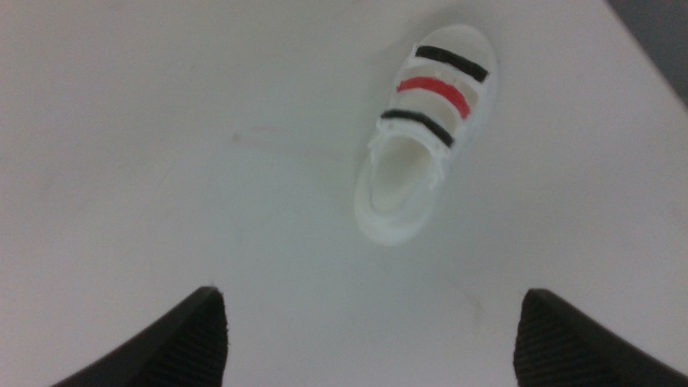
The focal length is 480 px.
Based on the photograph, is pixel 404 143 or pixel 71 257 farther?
pixel 71 257

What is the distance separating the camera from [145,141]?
0.33 meters

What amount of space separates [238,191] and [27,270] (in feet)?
0.54

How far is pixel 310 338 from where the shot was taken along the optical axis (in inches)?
11.58

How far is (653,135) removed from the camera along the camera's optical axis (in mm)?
260

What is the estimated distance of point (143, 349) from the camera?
0.09 m

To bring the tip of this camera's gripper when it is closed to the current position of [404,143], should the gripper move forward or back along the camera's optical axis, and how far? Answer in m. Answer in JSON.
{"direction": "forward", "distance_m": 0.132}

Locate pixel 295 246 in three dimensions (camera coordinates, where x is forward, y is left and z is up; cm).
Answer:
(30.1, 2.6, -3.2)

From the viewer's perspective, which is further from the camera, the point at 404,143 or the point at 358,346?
the point at 358,346

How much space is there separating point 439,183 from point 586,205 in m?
0.08

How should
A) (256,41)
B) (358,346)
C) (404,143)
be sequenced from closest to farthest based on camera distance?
(404,143), (358,346), (256,41)

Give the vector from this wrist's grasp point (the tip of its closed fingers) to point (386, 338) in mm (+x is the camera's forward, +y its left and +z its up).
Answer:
(165, -22, -51)

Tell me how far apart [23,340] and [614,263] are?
14.85 inches

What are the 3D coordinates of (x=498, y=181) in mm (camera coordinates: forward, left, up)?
(277, -92, 8)

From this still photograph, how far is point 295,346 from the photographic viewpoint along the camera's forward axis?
296 millimetres

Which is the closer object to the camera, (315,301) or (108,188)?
(315,301)

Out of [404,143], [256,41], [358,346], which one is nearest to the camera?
[404,143]

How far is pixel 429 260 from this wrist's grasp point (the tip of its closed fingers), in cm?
17.0

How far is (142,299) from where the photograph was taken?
319 millimetres

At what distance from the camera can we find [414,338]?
281 mm

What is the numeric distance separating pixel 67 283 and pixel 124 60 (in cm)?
15.8

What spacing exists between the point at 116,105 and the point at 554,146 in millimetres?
283

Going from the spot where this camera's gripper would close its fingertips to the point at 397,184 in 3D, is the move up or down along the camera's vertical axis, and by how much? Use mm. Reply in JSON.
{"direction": "up", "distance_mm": 38}

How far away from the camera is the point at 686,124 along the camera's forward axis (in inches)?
10.10

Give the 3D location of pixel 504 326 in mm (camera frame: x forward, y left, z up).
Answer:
(270, -93, -72)

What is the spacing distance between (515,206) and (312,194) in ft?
0.39

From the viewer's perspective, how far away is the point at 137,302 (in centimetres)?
32.0
